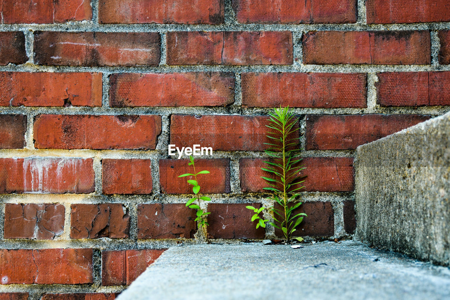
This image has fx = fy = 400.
Question: From the camera, how far is the plant growing from crack @ <283, 174>?
Answer: 24.8in

Question: What's the z-distance of the cracked brick @ <99, 221> from the camera?
Answer: 24.8in

Question: what is distance of the weathered brick @ <221, 131> to the camera
Answer: 25.1in

Question: Tell me the distance from the viewpoint to the surface at <86, 5>.
Answer: 25.5in

Question: Where along the depth axis is the small leafy seedling @ <197, 197>, counting from the camera?
Answer: 24.9in

Question: Which of the two, the surface at <444, 203> or the surface at <301, 180>, is further from the camera?
Answer: the surface at <301, 180>

Question: I'd like the distance from the camera to the red brick @ <96, 131>.
Answer: 25.1in

Question: If I'm looking through this camera, how far away is the surface at <52, 169>?
Answer: 25.1in

